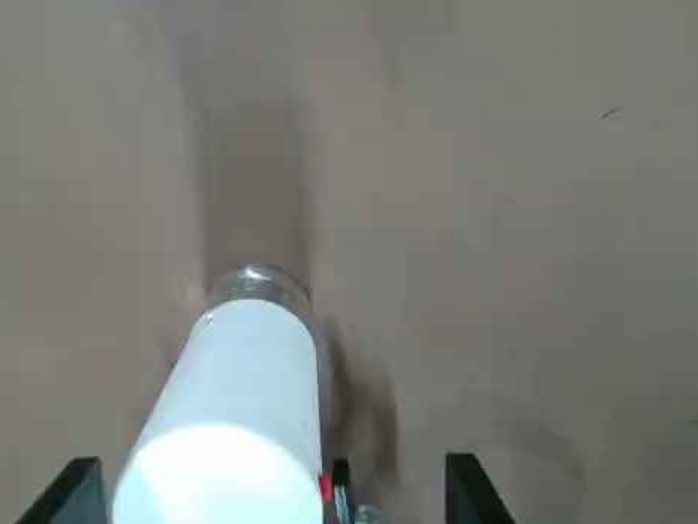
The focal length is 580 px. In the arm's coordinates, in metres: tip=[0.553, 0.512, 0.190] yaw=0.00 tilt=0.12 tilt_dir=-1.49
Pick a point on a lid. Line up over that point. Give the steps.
Lid: at (227, 493)
Going straight down, the gripper lands at: (281, 438)
Error right in the picture: about -0.014 m
Error up in the picture: about -0.010 m
Picture right, in the arm's axes = (cos(yaw), sin(yaw)) = (cos(0.00), sin(0.00)) = (1.000, 0.000)
Picture up, in the arm's axes = (-sin(yaw), cos(yaw)) = (0.000, 1.000)
Move = error right * picture right + error up * picture up = -0.014 * (1.000, 0.000) + (-0.010) * (0.000, 1.000) = (-0.014, -0.010) m
Target = tip + move = (0.553, 0.512) + (-0.014, -0.010) = (0.539, 0.502) m
Length of the move = sqrt((-0.014)^2 + (-0.010)^2) = 0.017 m
Lined up before moving (within 0.02 m)? 0.017 < 0.02, so yes
